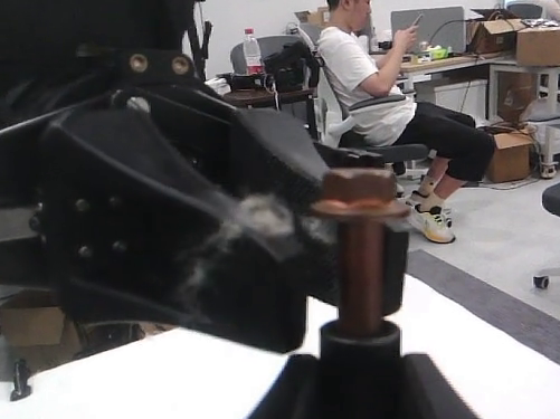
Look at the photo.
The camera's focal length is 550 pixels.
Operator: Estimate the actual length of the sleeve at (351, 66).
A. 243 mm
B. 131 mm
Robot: A
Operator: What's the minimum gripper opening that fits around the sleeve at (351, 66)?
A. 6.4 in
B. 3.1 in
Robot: A
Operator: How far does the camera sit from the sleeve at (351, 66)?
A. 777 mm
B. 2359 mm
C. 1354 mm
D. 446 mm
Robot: B
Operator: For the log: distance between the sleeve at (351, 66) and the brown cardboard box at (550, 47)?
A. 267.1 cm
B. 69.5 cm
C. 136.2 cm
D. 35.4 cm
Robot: C
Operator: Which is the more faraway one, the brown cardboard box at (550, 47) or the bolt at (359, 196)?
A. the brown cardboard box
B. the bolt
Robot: A
